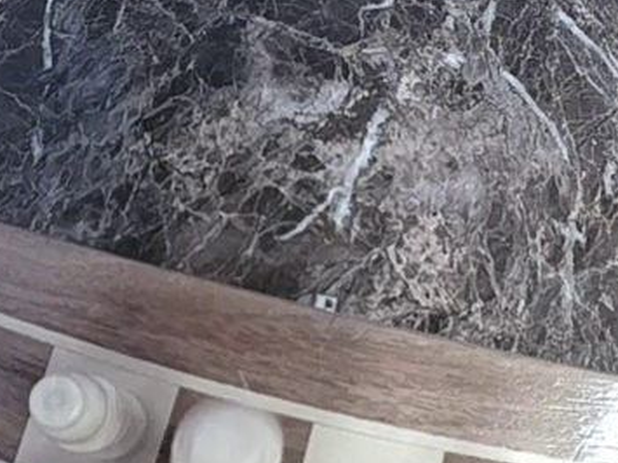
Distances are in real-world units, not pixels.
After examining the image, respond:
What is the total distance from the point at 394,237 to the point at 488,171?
43 millimetres

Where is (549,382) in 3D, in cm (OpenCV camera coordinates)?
(5.9, 3.6, 13.5)

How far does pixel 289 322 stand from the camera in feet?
0.44

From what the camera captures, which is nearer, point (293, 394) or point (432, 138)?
point (293, 394)

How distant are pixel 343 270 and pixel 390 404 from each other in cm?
5.4

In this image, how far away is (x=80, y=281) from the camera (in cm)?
13.3

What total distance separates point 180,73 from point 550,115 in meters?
0.14

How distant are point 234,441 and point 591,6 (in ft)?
0.79

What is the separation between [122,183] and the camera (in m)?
0.18

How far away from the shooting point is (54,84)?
19.3cm

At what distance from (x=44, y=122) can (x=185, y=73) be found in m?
0.05

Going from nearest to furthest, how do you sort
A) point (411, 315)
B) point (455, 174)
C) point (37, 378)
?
point (37, 378) < point (411, 315) < point (455, 174)

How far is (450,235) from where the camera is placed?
0.18m

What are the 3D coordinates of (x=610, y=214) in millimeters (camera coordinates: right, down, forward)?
(107, -5, 194)

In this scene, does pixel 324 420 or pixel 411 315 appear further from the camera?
pixel 411 315

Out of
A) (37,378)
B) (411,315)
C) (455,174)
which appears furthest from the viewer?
(455,174)

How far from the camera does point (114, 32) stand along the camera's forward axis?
0.20m

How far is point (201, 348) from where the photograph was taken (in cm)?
13.1

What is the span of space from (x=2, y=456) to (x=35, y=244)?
0.05 metres

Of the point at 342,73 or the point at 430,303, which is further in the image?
the point at 342,73

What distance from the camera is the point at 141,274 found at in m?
0.14

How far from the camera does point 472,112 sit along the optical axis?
0.20 m

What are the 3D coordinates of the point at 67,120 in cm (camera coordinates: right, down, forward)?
(-8.1, -3.7, 18.7)
